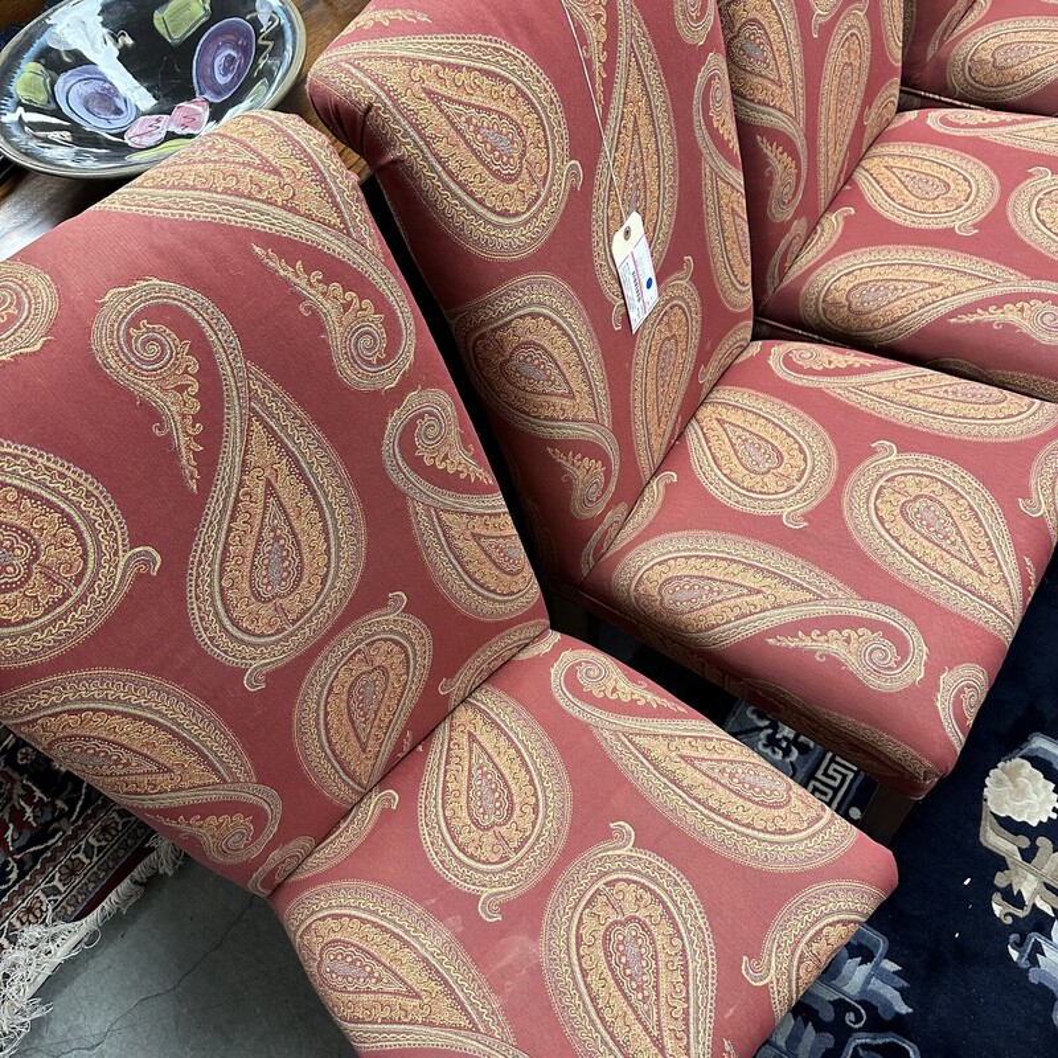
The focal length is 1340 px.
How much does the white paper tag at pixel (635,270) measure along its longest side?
about 0.12 m
